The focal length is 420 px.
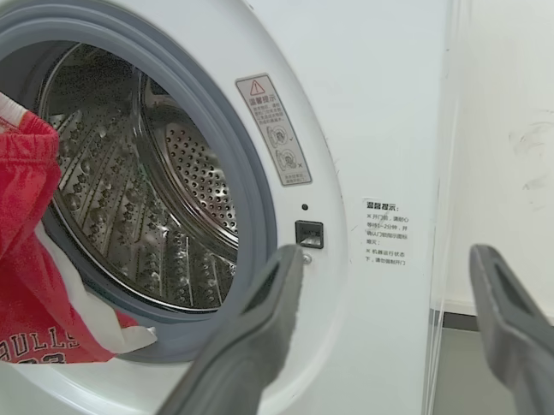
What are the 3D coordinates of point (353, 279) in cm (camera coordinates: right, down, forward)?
(5.6, 5.3, 30.9)

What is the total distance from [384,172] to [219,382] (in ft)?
0.722

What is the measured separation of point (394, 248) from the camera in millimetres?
286

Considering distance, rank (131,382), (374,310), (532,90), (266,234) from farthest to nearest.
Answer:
1. (532,90)
2. (131,382)
3. (266,234)
4. (374,310)

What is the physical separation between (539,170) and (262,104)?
68.0 centimetres

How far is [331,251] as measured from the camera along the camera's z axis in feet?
1.081

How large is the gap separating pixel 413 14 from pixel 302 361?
0.290 m

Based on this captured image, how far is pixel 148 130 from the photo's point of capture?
86.5 centimetres

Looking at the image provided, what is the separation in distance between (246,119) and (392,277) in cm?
15.8

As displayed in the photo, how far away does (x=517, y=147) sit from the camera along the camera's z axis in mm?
759

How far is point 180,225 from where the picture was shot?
0.821 meters

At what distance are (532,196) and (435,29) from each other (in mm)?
688

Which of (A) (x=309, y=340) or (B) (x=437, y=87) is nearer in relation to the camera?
(B) (x=437, y=87)

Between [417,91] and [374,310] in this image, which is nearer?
[417,91]

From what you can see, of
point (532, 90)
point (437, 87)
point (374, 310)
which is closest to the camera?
point (437, 87)

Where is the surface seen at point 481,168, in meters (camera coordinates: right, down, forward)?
(0.415, -0.083, 0.804)

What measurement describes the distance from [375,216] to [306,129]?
79mm

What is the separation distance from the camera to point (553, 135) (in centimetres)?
72.0

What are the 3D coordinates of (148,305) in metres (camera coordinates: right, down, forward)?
(-0.154, 0.121, 0.562)

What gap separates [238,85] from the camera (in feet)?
1.048

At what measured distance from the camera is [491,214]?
0.819m

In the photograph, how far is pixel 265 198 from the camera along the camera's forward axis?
1.127 ft

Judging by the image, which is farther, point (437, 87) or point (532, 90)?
point (532, 90)
